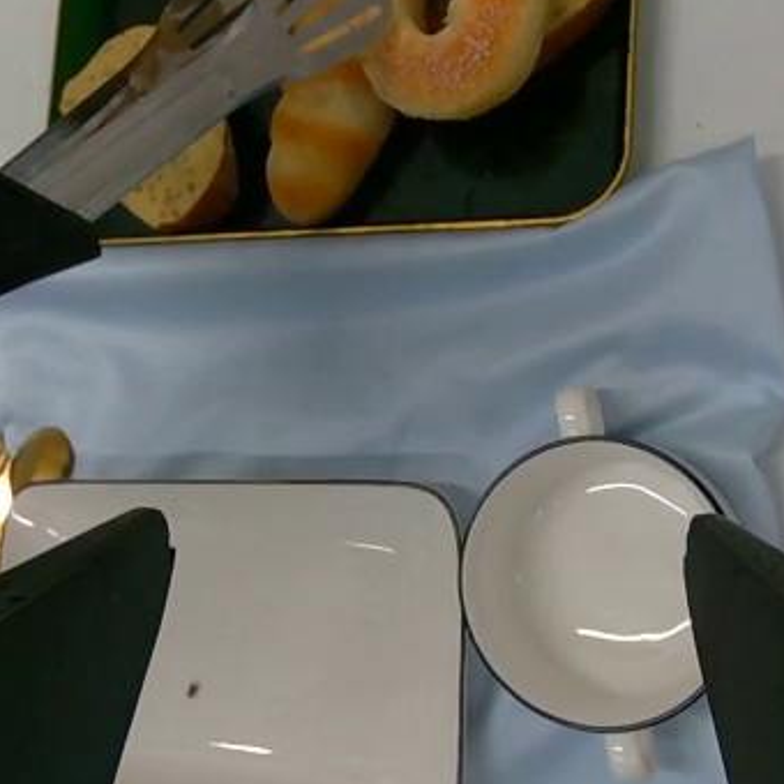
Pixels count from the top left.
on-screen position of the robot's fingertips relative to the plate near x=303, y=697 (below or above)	above
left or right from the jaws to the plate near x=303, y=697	left
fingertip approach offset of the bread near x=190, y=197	28.1cm
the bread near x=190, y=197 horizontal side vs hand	left
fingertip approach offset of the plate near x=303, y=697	8.5cm
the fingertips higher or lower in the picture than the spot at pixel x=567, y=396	lower
